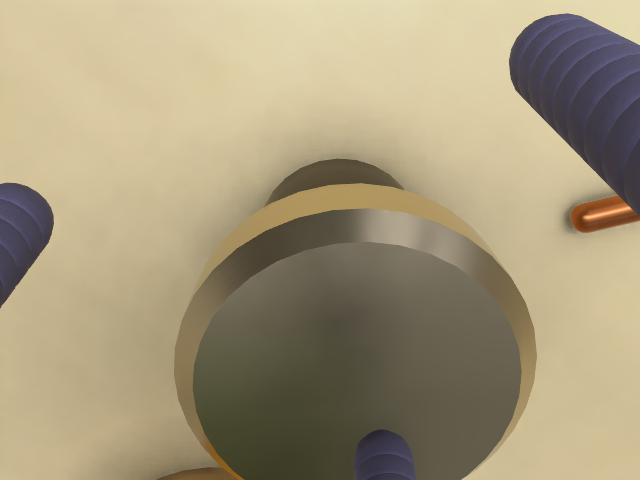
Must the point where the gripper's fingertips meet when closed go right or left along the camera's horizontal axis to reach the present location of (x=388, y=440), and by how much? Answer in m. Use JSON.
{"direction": "right", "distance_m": 0.020}

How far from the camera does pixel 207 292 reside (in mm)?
191

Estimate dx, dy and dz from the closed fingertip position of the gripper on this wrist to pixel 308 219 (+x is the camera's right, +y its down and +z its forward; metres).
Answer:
(-0.002, -0.011, 0.043)

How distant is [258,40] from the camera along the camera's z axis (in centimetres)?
28.8

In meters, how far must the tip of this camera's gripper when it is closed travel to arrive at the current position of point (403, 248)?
0.048

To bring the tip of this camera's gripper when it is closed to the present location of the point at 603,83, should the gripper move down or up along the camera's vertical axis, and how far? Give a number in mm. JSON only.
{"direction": "up", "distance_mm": 25}

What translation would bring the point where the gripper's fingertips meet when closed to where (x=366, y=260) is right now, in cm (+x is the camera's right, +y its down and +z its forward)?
(1.6, 0.2, 4.1)

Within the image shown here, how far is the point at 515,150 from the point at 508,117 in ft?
0.061

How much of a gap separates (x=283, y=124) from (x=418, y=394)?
0.529 feet

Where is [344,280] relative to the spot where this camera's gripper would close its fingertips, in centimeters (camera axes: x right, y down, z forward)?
(0.9, 0.9, 4.3)

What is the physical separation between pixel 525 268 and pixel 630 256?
2.36 inches

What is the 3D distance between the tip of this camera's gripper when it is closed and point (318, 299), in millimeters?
48

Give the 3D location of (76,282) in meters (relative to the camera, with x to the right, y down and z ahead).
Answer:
(-0.140, 0.024, 0.337)

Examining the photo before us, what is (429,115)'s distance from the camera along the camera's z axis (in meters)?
0.304

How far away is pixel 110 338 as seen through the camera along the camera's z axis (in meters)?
0.352

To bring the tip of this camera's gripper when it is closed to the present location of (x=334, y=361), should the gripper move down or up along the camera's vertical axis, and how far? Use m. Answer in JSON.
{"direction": "down", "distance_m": 0.036}

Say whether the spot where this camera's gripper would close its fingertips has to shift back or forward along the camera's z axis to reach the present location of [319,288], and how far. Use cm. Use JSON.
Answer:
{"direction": "forward", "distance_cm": 4.4}

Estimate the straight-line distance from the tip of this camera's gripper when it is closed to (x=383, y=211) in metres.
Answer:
0.050

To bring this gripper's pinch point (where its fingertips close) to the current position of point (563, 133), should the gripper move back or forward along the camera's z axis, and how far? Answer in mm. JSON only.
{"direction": "back", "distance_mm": 53}

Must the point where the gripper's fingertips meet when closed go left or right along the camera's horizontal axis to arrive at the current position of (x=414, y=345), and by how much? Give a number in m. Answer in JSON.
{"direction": "right", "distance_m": 0.033}
